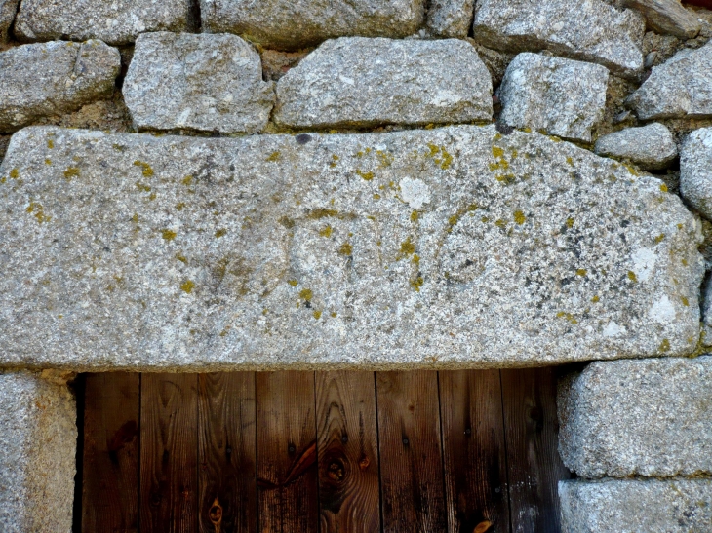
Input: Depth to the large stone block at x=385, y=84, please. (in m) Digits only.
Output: 1.87
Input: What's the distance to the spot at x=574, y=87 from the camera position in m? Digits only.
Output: 1.89
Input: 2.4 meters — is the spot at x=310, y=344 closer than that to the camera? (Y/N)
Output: Y.
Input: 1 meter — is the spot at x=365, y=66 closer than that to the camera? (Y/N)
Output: N.
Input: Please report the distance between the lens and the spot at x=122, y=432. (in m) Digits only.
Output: 1.99
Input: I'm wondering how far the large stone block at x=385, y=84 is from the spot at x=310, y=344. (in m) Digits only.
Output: 0.51
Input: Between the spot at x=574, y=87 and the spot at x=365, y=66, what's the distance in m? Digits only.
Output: 0.40
